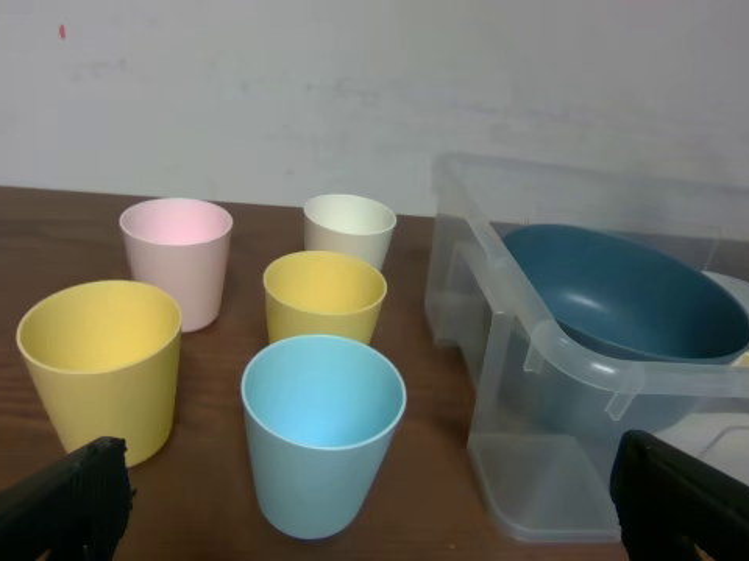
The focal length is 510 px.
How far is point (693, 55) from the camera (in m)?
0.57
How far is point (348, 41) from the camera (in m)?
0.52
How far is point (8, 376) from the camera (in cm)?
32.2
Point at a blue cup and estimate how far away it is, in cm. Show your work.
Pixel: (323, 429)
Edge pixels: (315, 335), (344, 529)
Size in the image = sqrt((344 - 315)**2 + (529 - 335)**2) = 196 px
Real size ~ 10.0 cm
Depth = focal length * real size / size in the image = 510 * 10.0 / 196 = 26.0 cm
